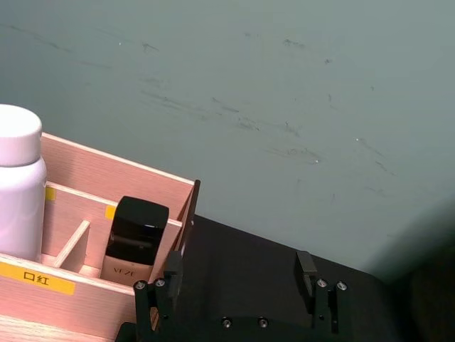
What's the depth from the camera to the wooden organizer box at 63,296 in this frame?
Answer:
19.5cm
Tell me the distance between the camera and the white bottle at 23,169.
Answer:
17.6cm
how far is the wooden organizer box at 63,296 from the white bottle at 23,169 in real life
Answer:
9.3cm
